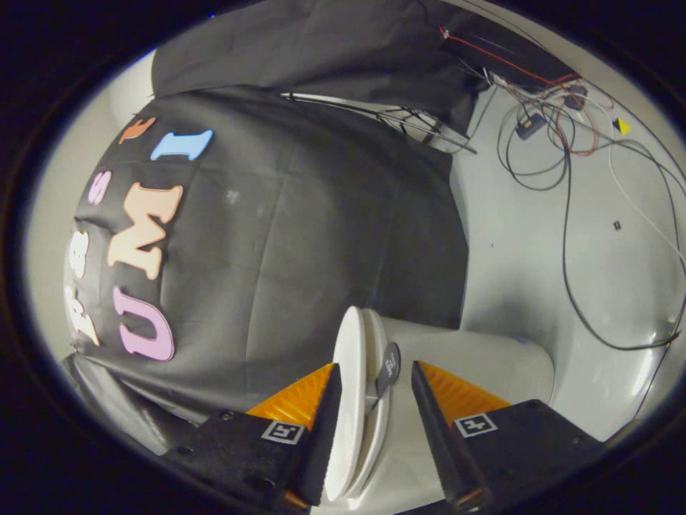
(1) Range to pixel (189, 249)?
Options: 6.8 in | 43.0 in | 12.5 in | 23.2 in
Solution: 23.2 in
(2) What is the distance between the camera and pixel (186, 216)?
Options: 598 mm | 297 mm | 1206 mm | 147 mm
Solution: 598 mm
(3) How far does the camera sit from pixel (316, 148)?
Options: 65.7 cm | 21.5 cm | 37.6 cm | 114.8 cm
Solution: 65.7 cm
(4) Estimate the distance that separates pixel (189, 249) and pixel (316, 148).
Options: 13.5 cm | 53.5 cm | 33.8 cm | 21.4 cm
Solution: 53.5 cm
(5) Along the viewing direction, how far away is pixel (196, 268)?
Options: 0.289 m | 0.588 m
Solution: 0.588 m
